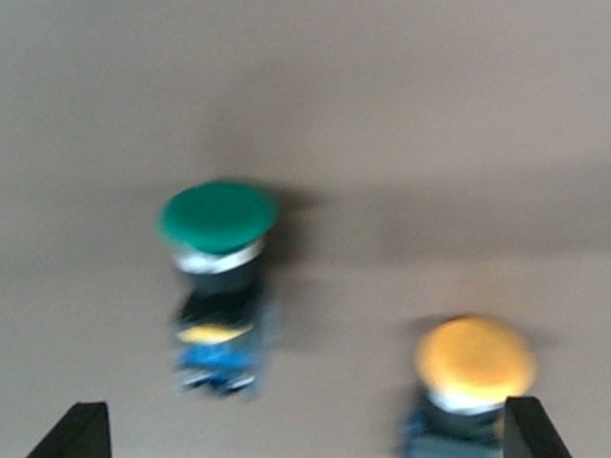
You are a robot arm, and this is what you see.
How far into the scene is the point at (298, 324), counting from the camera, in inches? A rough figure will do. 11 in.
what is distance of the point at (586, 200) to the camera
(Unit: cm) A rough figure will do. 23 cm.
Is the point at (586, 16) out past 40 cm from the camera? No.
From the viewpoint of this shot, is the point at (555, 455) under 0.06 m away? No.
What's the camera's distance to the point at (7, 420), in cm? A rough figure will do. 34 cm.
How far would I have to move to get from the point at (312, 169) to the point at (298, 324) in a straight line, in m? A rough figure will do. 0.07 m.
